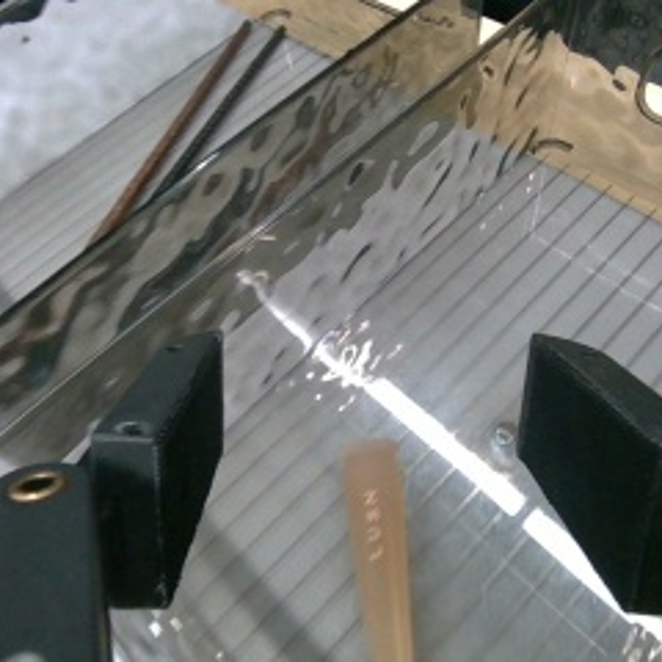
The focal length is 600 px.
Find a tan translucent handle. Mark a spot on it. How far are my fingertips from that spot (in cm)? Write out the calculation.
Where the fingertips would meet: at (361, 366), depth: about 11.2 cm
Tan translucent handle: at (373, 481), depth: about 20.2 cm
Forward = object depth - fingertip depth = 20.2 - 11.2 = 9.0 cm
Right of the fingertips: about 1.1 cm
Down from the fingertips: about 4.4 cm
Distance = sqrt(forward^2 + right^2 + down^2) = sqrt(9.0^2 + 1.1^2 + 4.4^2) = 10.1 cm
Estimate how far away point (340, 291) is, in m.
0.22
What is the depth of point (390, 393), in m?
0.22
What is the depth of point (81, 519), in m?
0.06
